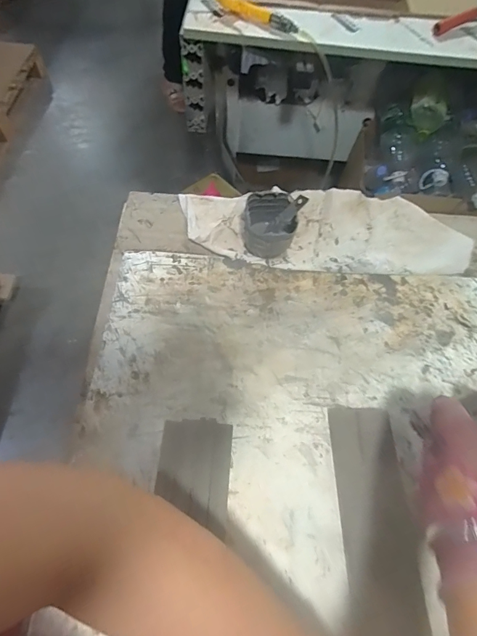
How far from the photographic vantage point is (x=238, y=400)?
1.360 ft

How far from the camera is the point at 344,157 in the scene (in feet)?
4.704

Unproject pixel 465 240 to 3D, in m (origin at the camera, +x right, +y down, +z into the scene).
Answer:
(0.300, -0.102, 0.503)

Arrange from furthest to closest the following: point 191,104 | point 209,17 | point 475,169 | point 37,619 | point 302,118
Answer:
point 302,118, point 475,169, point 191,104, point 209,17, point 37,619

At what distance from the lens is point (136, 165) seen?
77.63 inches

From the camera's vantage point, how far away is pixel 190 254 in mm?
504

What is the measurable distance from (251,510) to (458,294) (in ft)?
1.222

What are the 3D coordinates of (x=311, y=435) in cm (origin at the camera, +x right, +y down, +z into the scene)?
(7.7, 12.4, 40.2)

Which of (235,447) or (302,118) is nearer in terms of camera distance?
(235,447)

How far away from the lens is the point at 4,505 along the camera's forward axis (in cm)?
17.7

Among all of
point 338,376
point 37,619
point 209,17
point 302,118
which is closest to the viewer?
point 37,619

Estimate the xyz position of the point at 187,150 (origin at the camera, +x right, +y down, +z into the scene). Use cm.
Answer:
(-25.8, -84.9, 193.1)

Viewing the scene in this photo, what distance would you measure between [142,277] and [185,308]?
2.85 inches

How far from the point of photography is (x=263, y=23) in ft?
2.706

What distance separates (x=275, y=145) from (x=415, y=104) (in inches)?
19.82

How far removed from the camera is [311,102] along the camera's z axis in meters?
1.267

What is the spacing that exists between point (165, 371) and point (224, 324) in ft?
0.291

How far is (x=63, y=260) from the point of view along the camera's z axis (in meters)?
1.842

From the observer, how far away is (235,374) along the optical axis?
1.404ft

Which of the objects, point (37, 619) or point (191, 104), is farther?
point (191, 104)

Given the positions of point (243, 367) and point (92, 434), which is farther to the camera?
point (243, 367)

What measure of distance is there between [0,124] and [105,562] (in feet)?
7.654

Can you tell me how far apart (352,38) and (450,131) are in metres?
0.596
